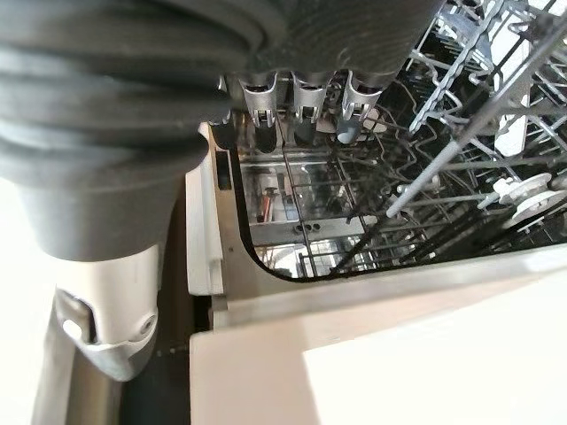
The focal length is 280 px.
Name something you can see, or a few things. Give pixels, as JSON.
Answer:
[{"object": "black wire basket", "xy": [469, 133]}]

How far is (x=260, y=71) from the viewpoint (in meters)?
0.073

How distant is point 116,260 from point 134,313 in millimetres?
17

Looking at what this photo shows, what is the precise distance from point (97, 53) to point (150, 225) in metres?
0.033

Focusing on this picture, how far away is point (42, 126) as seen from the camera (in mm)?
47

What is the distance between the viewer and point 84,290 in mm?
65

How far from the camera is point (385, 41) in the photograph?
0.239 feet

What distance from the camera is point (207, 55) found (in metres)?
0.054

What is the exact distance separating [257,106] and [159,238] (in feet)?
0.321

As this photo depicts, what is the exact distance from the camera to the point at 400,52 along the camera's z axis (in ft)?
0.259

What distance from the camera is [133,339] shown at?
0.075m

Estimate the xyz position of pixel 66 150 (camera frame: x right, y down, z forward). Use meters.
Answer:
(-0.035, -0.013, 0.048)

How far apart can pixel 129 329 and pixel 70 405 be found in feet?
0.162

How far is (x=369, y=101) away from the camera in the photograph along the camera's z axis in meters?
0.131

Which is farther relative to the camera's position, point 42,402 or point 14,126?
point 42,402

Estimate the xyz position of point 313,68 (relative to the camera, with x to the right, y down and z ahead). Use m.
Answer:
(0.011, -0.042, 0.076)

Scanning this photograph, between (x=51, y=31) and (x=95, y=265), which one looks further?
(x=95, y=265)
